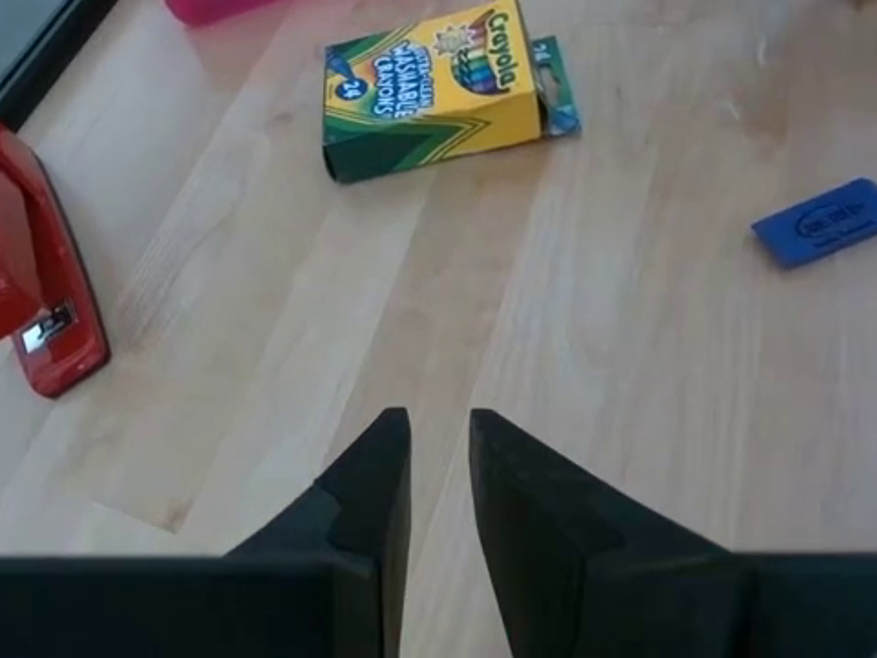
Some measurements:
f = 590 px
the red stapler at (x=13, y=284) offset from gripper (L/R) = 6.5 in left
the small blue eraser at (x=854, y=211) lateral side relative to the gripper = right
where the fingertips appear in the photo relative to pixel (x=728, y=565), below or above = above
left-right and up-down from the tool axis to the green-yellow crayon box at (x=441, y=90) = 0.5 in right, 2.7 in up
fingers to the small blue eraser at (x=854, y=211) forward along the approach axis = 4.6 in
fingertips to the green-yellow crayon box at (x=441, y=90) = 8.0 in
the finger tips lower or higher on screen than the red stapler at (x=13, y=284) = lower
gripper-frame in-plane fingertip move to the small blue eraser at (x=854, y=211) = 6.2 in right, 1.0 in up
